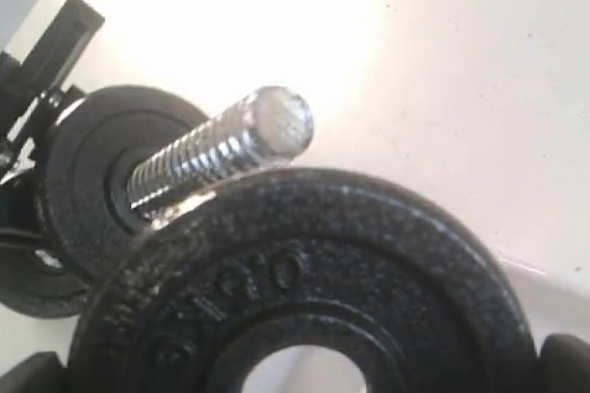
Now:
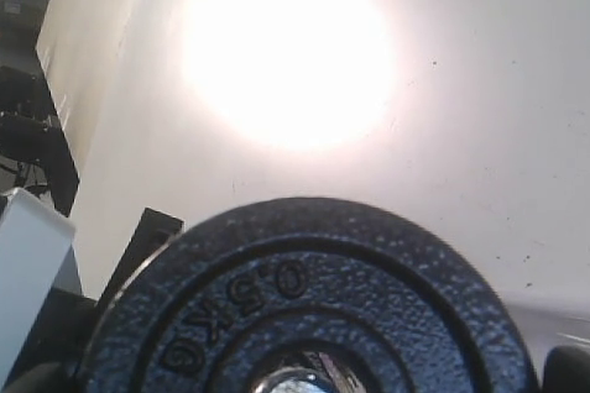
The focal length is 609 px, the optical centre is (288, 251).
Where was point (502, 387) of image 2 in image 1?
moved
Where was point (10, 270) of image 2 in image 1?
out of view
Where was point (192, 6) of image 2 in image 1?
out of view
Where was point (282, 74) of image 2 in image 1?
out of view
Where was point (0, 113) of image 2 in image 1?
out of view
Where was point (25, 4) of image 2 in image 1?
out of view
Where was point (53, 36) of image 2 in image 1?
out of view
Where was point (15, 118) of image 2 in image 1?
out of view
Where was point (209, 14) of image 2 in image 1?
out of view
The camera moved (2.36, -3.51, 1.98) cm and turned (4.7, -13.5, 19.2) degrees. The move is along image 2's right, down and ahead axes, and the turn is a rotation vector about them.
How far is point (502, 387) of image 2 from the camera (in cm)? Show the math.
In image 1: it moved, so can't triangulate
Estimated depth ≈ 10.3 cm
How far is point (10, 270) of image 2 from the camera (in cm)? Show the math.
In image 1: out of view, so can't triangulate
Estimated depth ≈ 18.5 cm
